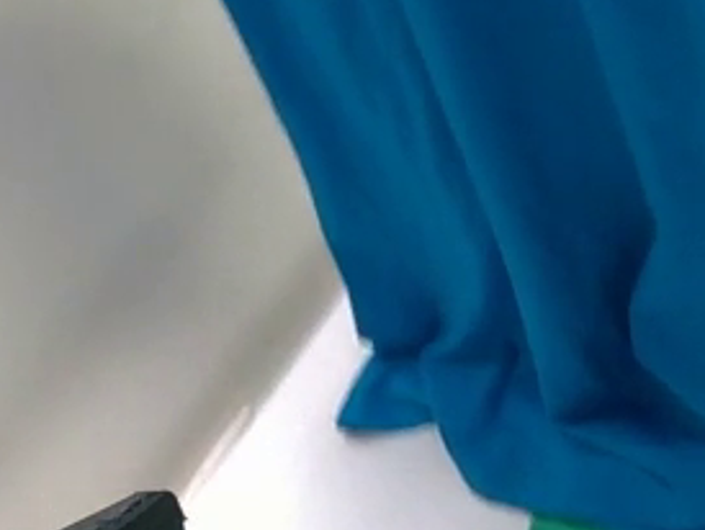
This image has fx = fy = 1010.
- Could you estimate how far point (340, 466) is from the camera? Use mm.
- Approximately 647 mm
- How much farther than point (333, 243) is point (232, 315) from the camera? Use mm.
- Approximately 136 mm
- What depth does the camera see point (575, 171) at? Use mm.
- Approximately 437 mm
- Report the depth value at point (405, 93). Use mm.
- Approximately 496 mm
